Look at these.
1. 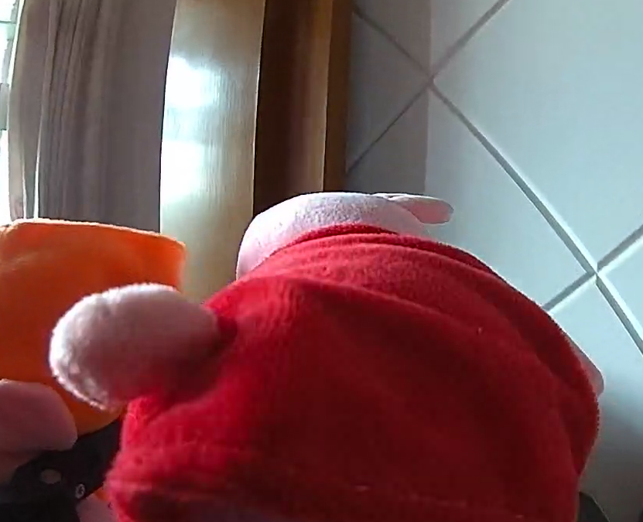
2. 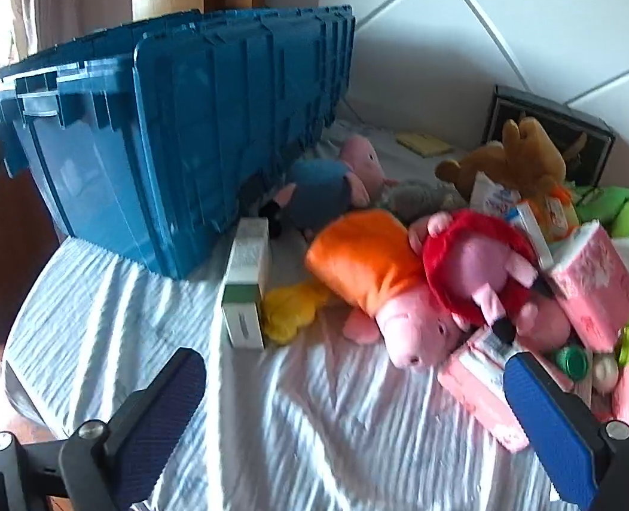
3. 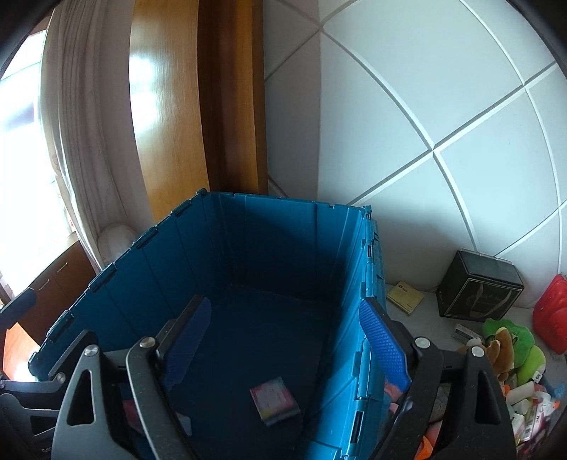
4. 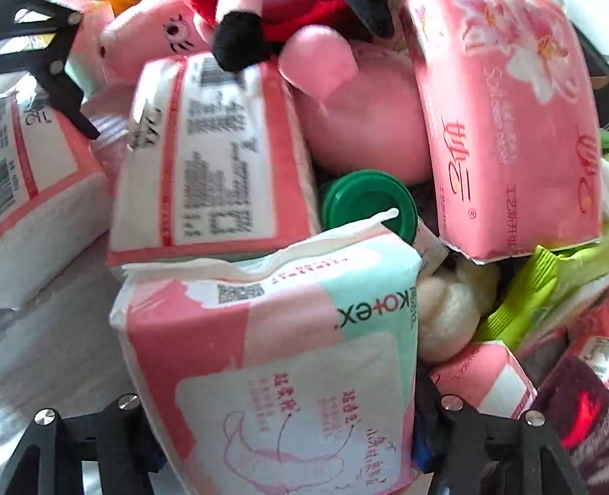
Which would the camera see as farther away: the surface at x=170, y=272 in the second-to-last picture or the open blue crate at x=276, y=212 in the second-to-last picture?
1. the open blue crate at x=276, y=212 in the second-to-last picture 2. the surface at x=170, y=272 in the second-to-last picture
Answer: 1
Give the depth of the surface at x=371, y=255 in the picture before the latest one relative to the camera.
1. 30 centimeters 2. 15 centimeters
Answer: 1
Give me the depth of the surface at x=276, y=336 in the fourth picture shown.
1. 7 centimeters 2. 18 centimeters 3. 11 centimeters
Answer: 1
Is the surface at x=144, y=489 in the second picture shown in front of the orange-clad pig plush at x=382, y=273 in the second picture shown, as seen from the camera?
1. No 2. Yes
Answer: 2
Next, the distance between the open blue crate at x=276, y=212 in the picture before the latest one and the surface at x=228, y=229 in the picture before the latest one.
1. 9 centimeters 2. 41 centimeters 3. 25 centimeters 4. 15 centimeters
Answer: 4
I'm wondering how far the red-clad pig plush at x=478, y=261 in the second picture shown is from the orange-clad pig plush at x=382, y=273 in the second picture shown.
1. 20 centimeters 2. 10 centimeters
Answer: 2
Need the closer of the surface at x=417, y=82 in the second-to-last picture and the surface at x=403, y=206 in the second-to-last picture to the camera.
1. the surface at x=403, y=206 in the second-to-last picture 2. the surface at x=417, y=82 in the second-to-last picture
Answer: 2
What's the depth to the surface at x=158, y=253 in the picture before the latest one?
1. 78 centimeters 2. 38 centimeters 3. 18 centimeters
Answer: 2
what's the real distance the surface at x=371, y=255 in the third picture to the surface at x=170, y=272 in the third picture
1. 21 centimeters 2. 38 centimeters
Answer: 2
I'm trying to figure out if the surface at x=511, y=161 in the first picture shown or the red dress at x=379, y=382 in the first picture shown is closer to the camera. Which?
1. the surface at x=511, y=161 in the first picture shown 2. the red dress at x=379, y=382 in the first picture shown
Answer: 2
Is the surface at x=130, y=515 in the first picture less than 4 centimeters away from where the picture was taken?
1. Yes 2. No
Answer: 2
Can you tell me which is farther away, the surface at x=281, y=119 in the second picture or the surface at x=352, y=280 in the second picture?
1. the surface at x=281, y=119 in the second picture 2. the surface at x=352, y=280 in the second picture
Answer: 1
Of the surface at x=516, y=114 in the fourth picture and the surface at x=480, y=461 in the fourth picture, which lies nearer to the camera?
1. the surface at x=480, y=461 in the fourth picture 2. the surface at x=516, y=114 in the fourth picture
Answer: 1
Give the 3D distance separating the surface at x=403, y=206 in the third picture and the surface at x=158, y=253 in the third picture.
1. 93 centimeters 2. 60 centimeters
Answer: 2
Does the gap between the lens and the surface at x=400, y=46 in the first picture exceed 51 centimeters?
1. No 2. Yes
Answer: 2
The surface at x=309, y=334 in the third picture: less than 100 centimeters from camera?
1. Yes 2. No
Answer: 1
